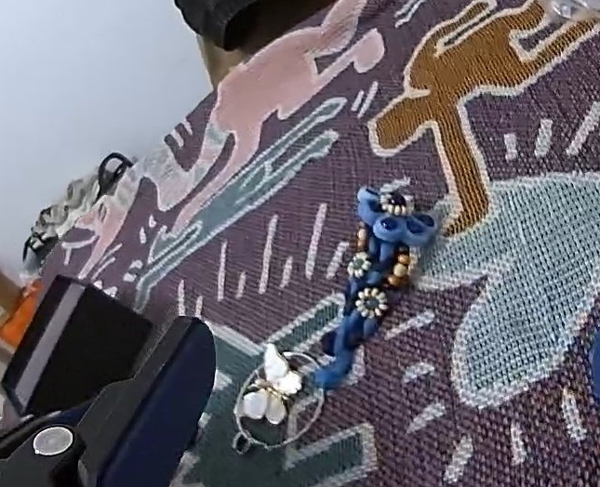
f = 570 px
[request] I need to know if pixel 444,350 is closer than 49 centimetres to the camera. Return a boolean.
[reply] True
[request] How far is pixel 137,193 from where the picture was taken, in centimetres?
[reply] That's 61.1 centimetres.
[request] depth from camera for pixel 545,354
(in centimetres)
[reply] Estimated at 18.9 centimetres.
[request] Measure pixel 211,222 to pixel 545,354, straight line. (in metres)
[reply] About 0.308 metres, straight-line.
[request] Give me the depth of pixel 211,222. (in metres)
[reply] Estimated at 0.448 metres.
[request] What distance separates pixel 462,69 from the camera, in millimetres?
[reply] About 321 millimetres from the camera.
